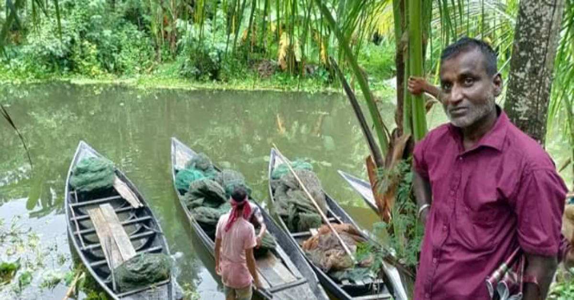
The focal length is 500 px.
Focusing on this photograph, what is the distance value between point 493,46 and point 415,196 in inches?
64.2

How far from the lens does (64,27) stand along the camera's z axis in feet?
48.0

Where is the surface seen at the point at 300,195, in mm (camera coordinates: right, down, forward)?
(164, 564, 6188)

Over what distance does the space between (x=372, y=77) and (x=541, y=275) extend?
1282 cm

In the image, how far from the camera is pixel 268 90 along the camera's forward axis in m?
14.6

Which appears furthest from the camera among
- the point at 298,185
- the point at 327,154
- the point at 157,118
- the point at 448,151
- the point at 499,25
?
the point at 157,118

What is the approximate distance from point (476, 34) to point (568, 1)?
0.88m

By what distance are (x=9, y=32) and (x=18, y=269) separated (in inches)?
192

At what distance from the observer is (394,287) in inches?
141

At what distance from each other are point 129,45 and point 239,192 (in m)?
13.9

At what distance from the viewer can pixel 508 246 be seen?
1171 millimetres

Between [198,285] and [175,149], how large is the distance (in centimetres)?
316

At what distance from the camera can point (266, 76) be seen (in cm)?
1338

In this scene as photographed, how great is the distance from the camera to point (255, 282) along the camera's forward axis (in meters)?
4.09

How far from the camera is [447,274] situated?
1257 mm

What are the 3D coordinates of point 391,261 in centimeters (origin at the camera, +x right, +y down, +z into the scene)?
(35, 37, 165)

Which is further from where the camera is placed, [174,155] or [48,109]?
[48,109]

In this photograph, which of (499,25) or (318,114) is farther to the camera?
(318,114)

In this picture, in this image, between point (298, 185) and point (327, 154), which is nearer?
point (298, 185)

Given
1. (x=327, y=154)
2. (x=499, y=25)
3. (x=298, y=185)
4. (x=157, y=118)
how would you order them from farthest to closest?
(x=157, y=118), (x=327, y=154), (x=298, y=185), (x=499, y=25)

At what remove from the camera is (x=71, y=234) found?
5121 millimetres

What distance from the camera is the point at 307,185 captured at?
254 inches

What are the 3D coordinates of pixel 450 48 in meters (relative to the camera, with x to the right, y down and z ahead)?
(0.41, -0.26, 1.26)
